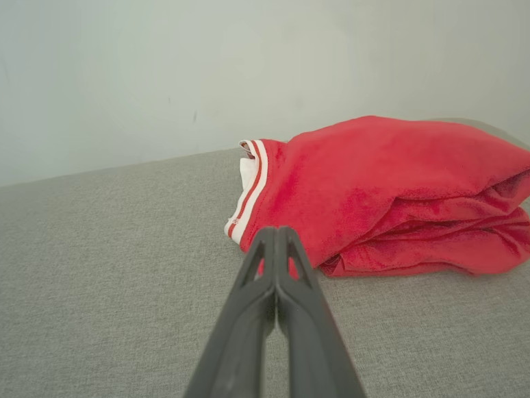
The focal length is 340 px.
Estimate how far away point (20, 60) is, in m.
0.49
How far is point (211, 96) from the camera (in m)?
0.55
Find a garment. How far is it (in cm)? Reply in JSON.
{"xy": [396, 192], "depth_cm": 21.0}
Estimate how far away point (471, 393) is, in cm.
17.5
